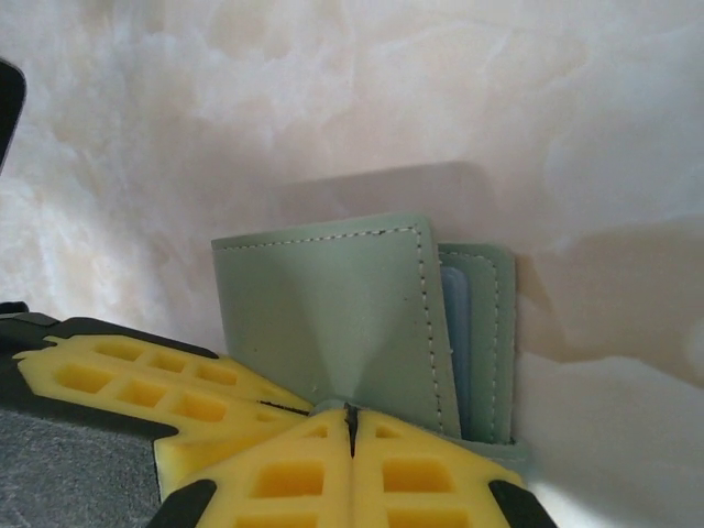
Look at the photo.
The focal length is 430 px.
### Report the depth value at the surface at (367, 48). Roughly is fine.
0.10 m

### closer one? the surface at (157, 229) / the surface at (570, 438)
the surface at (570, 438)

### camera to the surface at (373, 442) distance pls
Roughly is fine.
0.07 m

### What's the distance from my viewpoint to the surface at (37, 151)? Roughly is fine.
0.22 m

